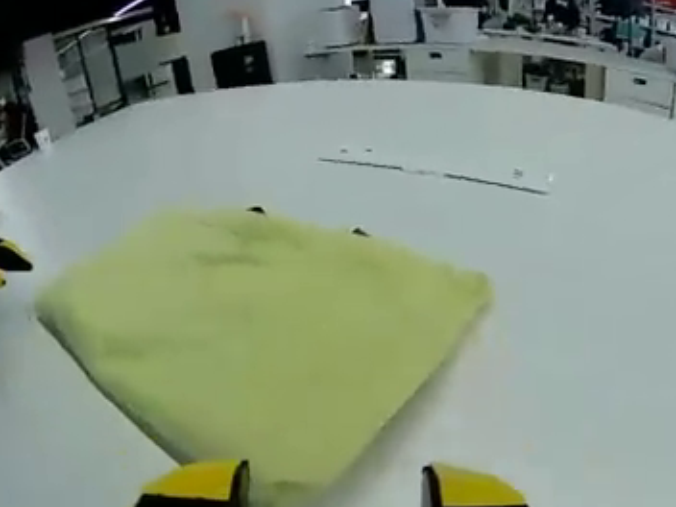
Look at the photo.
depth of pixel (x=198, y=193)
Answer in centimeters. Roughly is fine. Write numbers in words. Forty-eight centimetres.
Say the depth of pixel (x=315, y=33). Answer in centimeters. Roughly is fine. Write numbers in words. Two hundred forty-nine centimetres.
Quick one: depth of pixel (x=204, y=358) (centimeters)? Roughly is fine. Write numbers in words. Twenty-three centimetres.
At what distance from the camera does pixel (x=66, y=137) appear (centimeters)? Roughly is fine. Write numbers in words. One hundred thirty-one centimetres.
what depth is pixel (x=75, y=39) at
Answer in centimeters. Roughly is fine. Write numbers in words. Four hundred thirty-eight centimetres.
